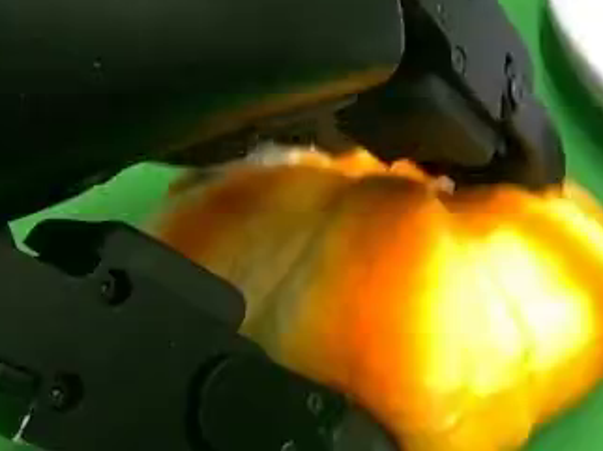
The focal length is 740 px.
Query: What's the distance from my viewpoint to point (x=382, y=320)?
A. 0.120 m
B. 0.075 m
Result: A
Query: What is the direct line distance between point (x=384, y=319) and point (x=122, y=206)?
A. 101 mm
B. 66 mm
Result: A
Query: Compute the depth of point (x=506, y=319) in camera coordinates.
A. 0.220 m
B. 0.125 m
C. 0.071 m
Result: B
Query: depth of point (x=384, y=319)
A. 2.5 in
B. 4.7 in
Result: B
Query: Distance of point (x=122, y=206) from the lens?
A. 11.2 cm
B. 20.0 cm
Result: B
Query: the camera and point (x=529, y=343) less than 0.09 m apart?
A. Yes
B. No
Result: B
